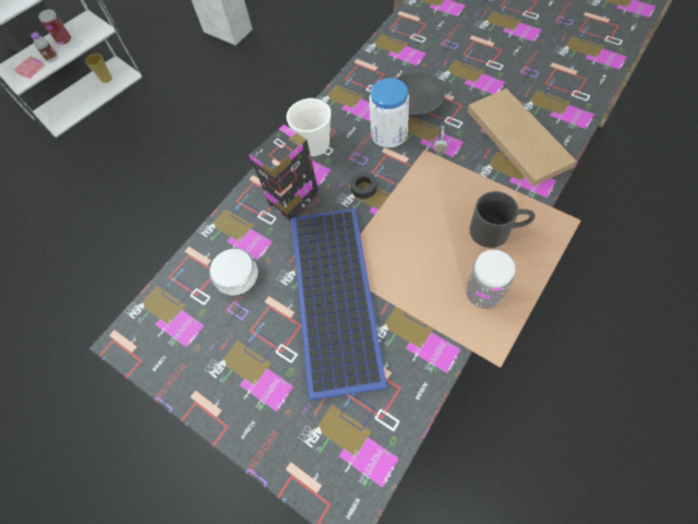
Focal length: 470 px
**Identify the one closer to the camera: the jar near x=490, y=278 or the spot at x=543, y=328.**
Should be the jar near x=490, y=278.

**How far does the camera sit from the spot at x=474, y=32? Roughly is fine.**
1167 millimeters or so.

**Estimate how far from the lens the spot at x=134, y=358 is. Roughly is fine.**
Somewhere near 839 millimeters.

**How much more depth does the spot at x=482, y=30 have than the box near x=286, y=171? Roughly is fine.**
Estimated 326 millimeters.

